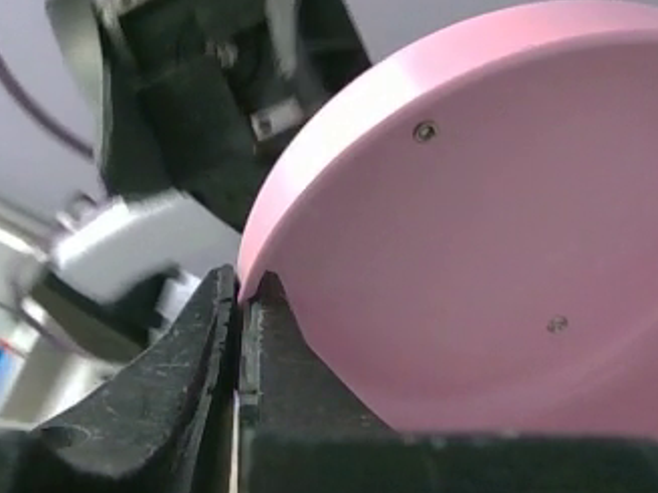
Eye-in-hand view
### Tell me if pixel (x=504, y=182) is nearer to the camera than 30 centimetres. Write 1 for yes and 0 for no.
1

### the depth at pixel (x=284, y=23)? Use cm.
27.8 centimetres.

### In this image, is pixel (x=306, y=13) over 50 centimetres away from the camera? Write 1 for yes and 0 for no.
0

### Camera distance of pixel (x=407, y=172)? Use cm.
14.2 centimetres.

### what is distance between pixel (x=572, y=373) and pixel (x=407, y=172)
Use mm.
73 millimetres.

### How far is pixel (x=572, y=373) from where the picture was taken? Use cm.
18.6 centimetres.

